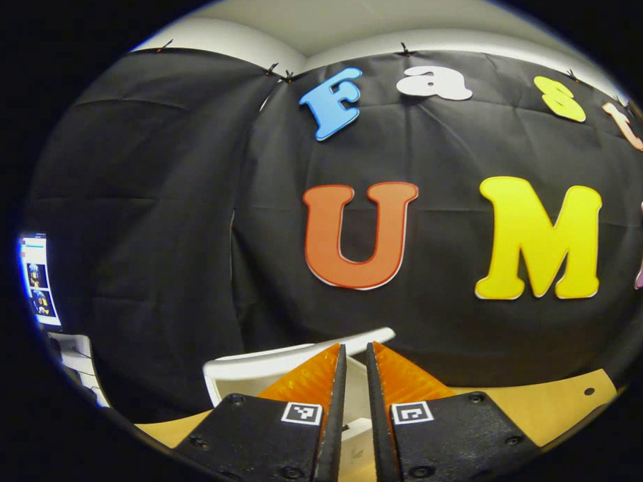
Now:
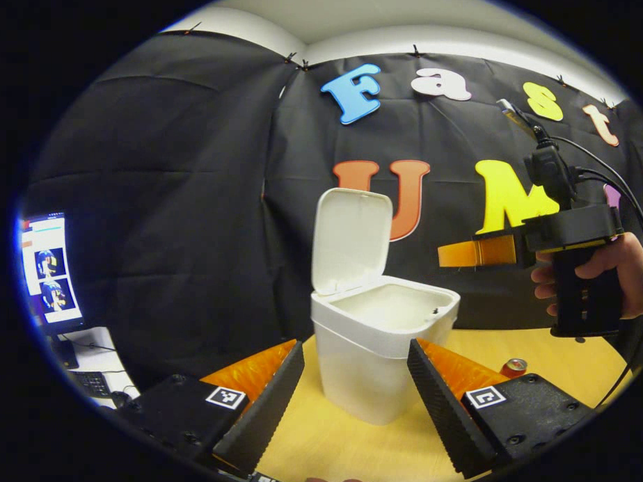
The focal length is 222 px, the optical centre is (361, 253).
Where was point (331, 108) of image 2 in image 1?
[308, 122]
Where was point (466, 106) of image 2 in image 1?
[466, 106]
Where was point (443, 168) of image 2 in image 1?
[436, 191]
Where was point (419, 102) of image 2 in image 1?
[406, 106]
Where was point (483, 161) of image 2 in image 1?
[491, 179]
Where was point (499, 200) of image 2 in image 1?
[513, 234]
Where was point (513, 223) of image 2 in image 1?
[531, 267]
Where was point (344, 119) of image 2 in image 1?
[319, 134]
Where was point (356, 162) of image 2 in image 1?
[328, 187]
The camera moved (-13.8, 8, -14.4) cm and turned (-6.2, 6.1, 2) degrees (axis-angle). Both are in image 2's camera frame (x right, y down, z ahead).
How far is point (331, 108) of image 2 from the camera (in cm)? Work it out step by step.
Match in image 1: (308, 122)
Lens distortion: too large to triangulate
Depth by eye ~ 66.9 cm
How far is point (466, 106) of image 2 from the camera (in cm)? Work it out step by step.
Match in image 1: (466, 106)
Lens distortion: too large to triangulate
Depth by eye ~ 54.5 cm
